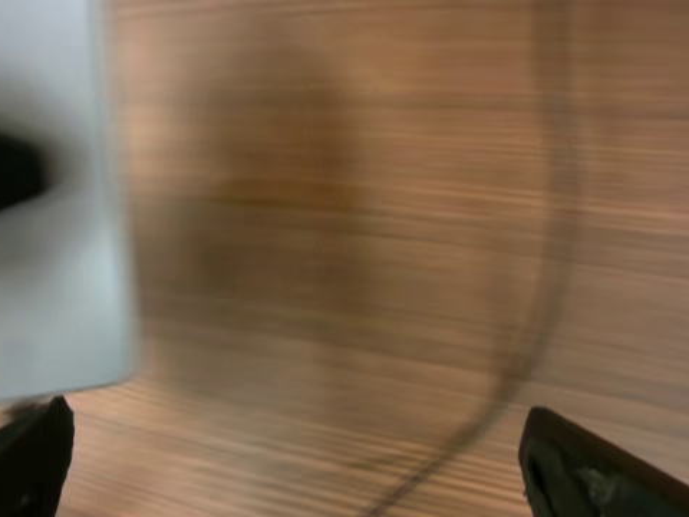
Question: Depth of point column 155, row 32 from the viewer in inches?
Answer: 10.4

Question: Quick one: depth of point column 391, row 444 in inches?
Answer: 10.4

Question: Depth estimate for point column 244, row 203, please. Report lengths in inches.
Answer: 10.4

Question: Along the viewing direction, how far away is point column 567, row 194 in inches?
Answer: 9.4

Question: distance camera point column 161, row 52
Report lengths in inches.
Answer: 10.4

